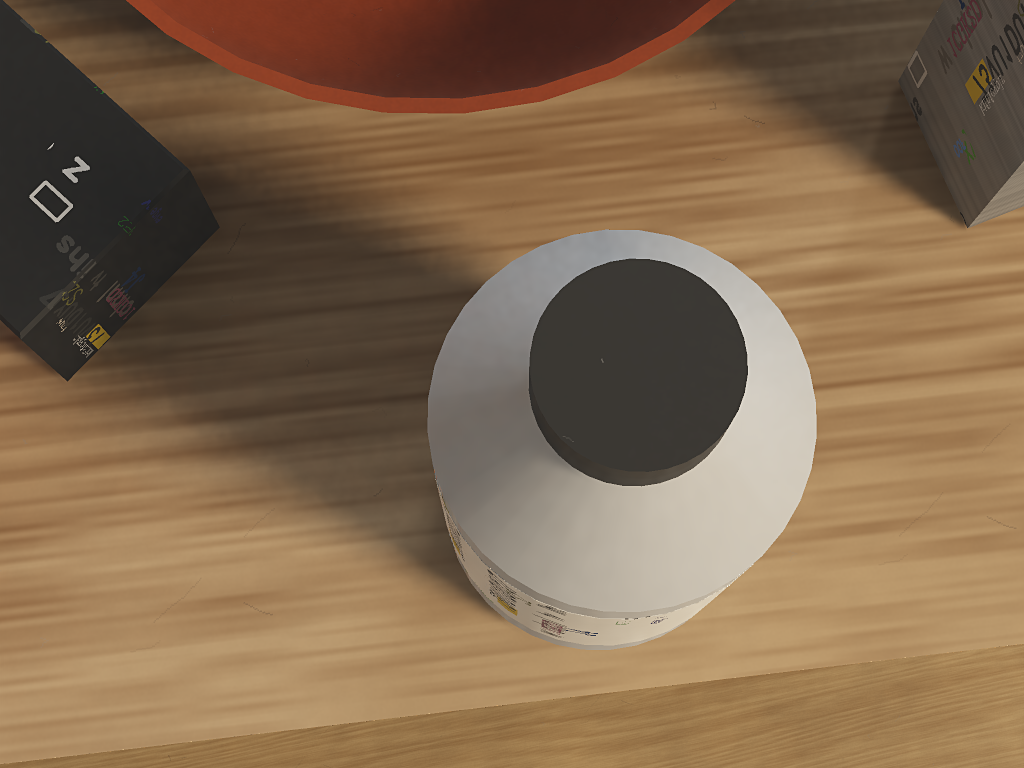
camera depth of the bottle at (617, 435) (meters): 0.258
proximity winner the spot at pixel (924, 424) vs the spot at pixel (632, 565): spot at pixel (632, 565)
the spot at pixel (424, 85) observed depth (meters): 0.371
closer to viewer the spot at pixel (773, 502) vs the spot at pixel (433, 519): spot at pixel (773, 502)
